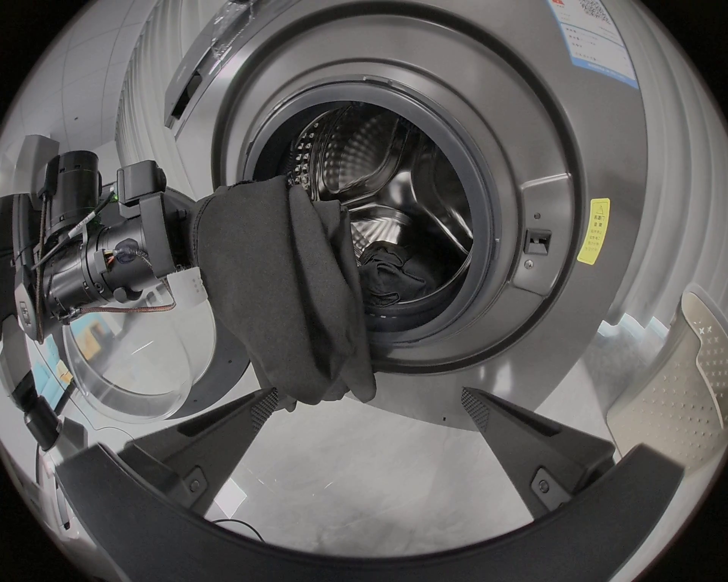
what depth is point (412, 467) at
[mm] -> 349 millimeters
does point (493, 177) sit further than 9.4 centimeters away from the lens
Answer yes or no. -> yes
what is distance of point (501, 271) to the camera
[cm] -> 16 centimeters
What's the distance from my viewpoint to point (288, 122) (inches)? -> 6 inches
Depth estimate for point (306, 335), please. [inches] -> 4 inches
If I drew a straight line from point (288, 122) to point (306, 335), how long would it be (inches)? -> 8 inches
